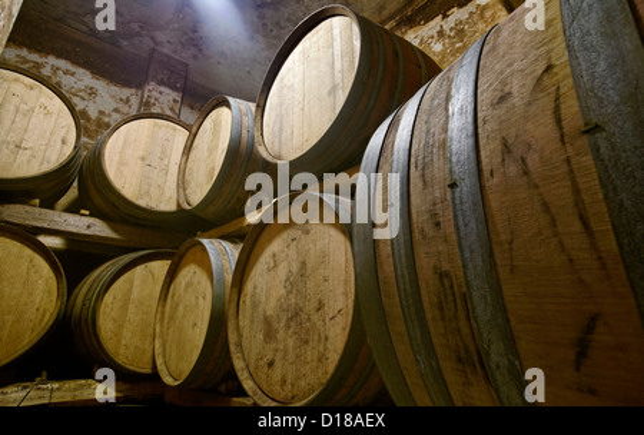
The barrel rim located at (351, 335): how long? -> 20.7 in.
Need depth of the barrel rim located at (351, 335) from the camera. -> 39.2 in.
